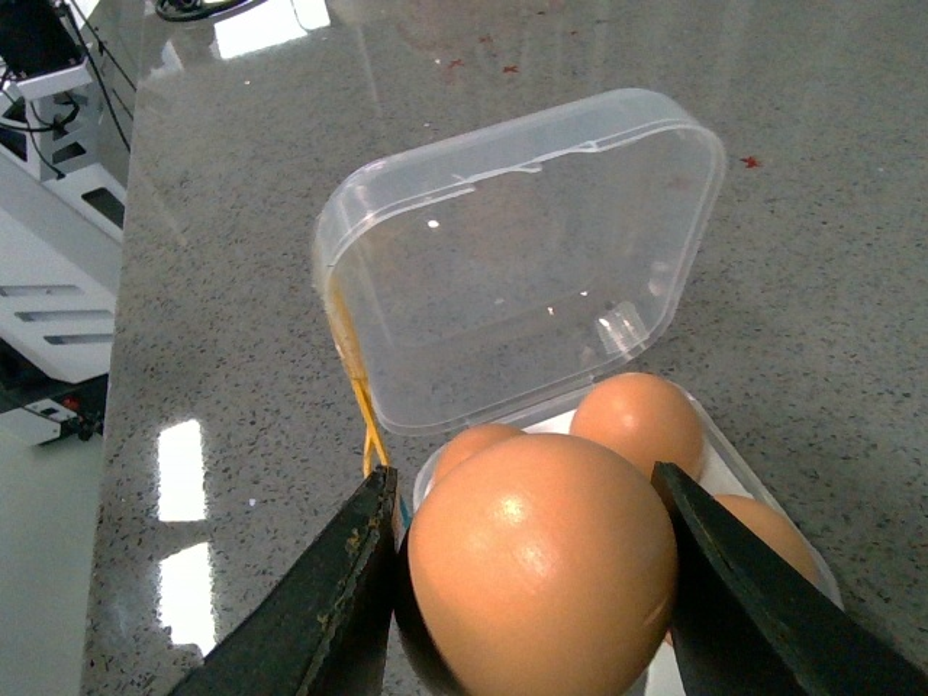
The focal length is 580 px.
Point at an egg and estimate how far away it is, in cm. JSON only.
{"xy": [543, 547], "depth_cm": 7.2}
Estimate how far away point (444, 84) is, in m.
0.471
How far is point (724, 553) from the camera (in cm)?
7.5
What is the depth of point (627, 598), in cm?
7.1
